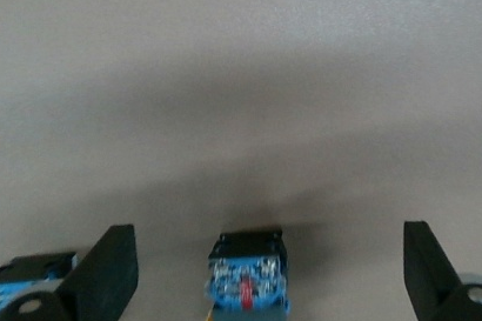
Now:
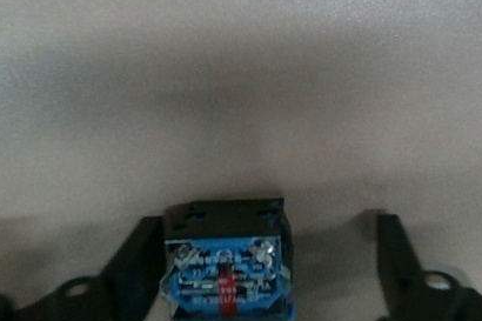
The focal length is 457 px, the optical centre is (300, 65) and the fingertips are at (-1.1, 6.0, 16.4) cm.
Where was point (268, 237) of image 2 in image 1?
[271, 256]
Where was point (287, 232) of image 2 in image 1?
[284, 254]
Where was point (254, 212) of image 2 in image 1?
[262, 240]
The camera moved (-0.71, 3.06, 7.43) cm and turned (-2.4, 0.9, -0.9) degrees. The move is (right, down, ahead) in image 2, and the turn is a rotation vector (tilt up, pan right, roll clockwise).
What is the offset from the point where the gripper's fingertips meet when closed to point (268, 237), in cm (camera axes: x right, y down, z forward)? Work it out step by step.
Same point in image 1: (271, 256)
Lens distortion: small
With the camera's turn undone = (271, 256) rotated by (2.4, -0.9, 0.9) degrees = (262, 234)
Disparity in x = 262 - 268 = -6 px, too small to triangulate
Depth by eye ≈ 13.1 cm
Right of the camera = (x - centre x) * depth / focal length = (268 - 300) * 13.1 / 457 = -0.9 cm
Down from the camera = (y - centre y) * depth / focal length = (237 - 65) * 13.1 / 457 = 4.9 cm
From the fingertips = (right, down, depth) - fingertips = (-0.9, 4.9, 13.1) - (-1.1, 6.0, 16.4) = (0.2, -1.1, -3.3) cm
If I closed now, would that point be between the fingertips? maybe
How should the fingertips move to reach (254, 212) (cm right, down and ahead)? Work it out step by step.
Same point in image 1: (262, 240)
Lens distortion: small, but there's too little parallax to triangulate reliably
Depth by eye ≈ 14.5 cm
Right of the camera = (x - centre x) * depth / focal length = (254 - 300) * 14.5 / 457 = -1.5 cm
Down from the camera = (y - centre y) * depth / focal length = (212 - 65) * 14.5 / 457 = 4.7 cm
From the fingertips = (right, down, depth) - fingertips = (-1.5, 4.7, 14.5) - (-1.1, 6.0, 16.4) = (-0.4, -1.3, -1.9) cm
If I closed now, would that point be between the fingertips? maybe
